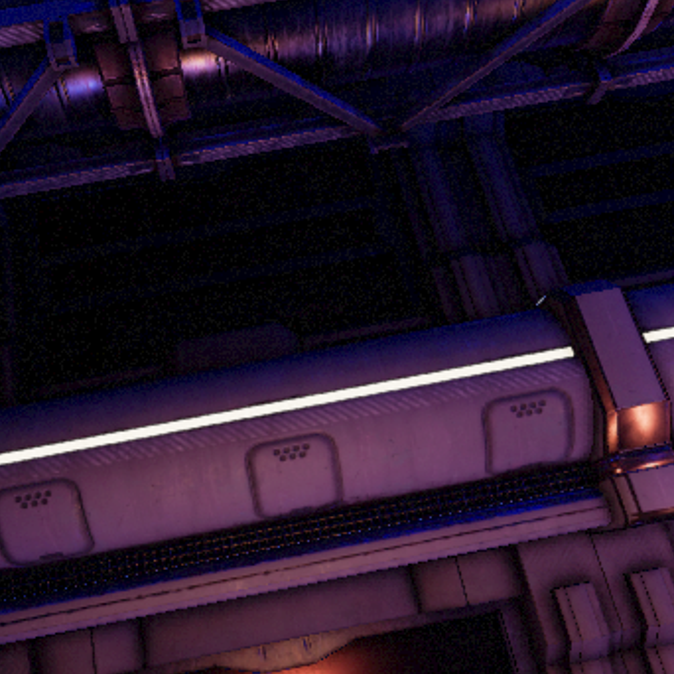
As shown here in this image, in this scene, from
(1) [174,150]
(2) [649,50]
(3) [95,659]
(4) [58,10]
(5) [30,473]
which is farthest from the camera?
(2) [649,50]

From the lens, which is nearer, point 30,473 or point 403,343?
point 30,473

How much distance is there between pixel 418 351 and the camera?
4791mm

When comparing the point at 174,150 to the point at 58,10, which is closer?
the point at 58,10

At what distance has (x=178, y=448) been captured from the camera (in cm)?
428

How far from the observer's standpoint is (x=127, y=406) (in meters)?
4.44

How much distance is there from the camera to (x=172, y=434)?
14.2ft

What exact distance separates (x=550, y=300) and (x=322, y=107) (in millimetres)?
2618

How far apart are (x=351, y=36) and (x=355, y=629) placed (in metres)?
4.25

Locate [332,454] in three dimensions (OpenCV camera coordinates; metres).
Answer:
(-0.05, 0.83, 4.42)

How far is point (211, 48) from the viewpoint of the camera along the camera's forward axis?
2.74 meters

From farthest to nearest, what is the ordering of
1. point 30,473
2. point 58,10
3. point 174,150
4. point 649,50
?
point 649,50 > point 30,473 > point 174,150 > point 58,10

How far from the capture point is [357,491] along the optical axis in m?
4.55

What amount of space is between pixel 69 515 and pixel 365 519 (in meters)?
2.13

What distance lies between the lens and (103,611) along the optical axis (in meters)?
4.15

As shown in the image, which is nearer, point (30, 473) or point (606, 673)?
point (30, 473)

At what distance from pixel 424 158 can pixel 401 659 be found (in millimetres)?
4546

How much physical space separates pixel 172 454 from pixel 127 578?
1.00 metres

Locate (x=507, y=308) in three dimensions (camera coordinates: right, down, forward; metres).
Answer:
(1.46, -0.23, 5.81)

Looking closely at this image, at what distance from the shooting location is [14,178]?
3.33 meters

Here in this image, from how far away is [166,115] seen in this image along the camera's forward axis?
321cm

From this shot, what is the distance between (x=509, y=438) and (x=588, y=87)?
228 cm

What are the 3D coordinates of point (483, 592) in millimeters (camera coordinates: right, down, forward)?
(1129, 2018, 5030)
